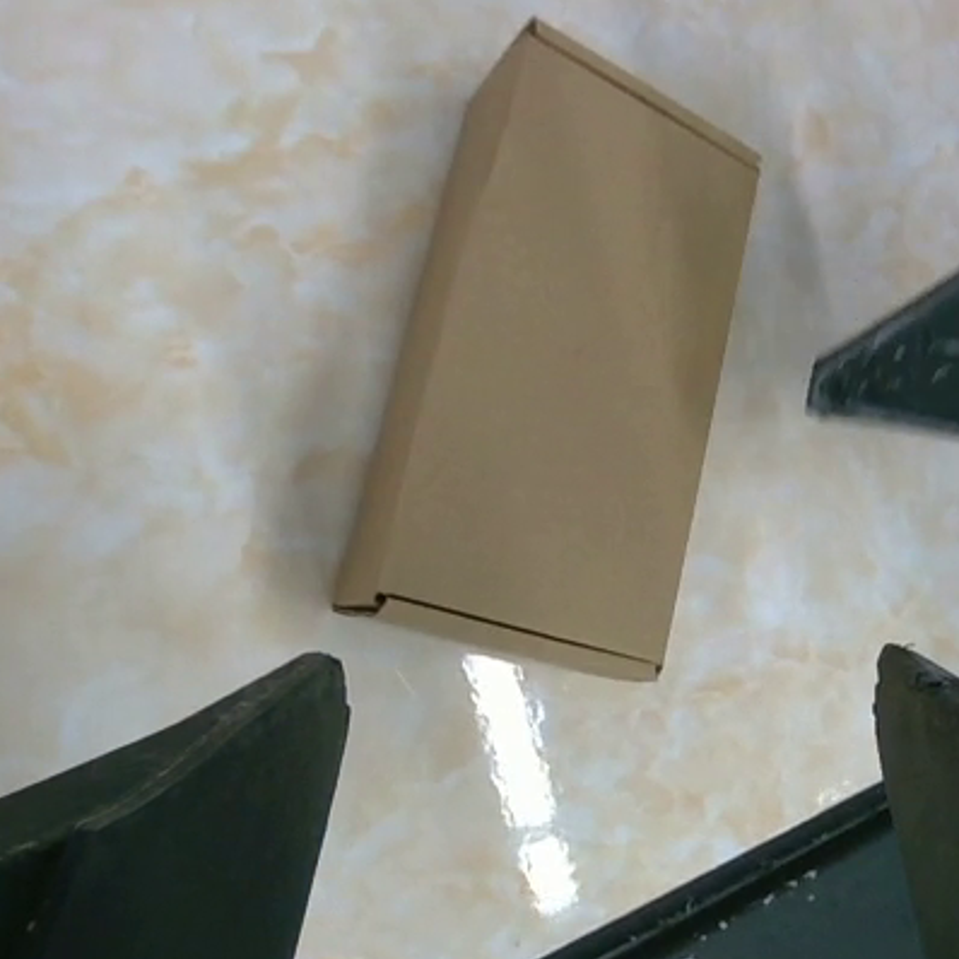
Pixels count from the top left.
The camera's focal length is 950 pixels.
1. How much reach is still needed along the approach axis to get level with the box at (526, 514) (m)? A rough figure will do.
0.10 m
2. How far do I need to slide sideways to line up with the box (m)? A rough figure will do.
Left: 0.02 m
